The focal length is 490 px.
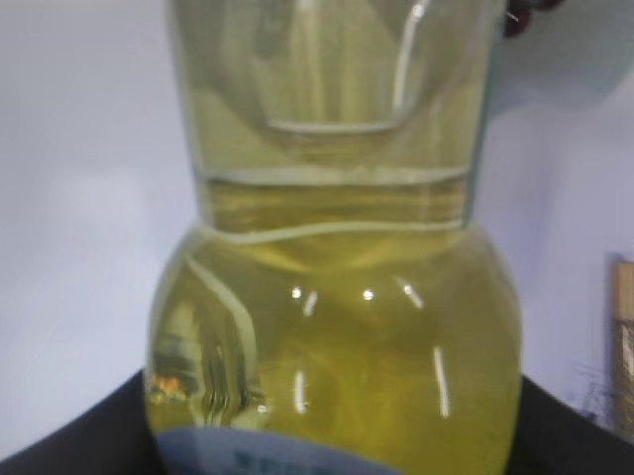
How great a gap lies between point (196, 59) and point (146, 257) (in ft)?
0.380

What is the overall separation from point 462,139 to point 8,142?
25.9 cm

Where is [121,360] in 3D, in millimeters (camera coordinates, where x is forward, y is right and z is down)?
(285, -114, 81)

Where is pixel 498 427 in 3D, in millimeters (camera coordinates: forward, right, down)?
(74, 27, 31)

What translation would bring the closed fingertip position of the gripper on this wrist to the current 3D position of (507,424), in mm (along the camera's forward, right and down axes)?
(-46, 27, -1)

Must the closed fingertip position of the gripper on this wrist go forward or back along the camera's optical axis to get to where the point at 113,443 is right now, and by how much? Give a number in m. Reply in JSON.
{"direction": "back", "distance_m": 0.053}

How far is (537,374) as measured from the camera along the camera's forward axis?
0.292 m

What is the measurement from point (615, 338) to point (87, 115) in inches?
12.93

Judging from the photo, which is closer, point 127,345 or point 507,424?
point 507,424

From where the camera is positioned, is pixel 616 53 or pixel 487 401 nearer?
pixel 487 401

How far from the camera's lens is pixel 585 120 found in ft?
0.929

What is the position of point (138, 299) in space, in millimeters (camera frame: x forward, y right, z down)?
(282, -104, 45)

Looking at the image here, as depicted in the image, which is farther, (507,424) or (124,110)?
(124,110)

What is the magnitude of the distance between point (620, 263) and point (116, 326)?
29.6 cm

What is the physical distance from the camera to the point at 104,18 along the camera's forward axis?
27.0cm

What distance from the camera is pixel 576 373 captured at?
0.292 meters

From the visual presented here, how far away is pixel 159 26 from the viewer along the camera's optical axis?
271 millimetres

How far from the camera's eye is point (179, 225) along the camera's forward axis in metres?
0.281

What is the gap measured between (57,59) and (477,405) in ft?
0.920

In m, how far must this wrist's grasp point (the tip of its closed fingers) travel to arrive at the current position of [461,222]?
0.195

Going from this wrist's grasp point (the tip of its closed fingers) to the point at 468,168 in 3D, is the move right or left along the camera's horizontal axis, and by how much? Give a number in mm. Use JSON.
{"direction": "right", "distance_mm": 87}

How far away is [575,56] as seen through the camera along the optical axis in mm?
279

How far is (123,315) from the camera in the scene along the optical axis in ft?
0.930

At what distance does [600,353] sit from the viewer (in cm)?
29.2

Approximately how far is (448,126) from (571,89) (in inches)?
2.78
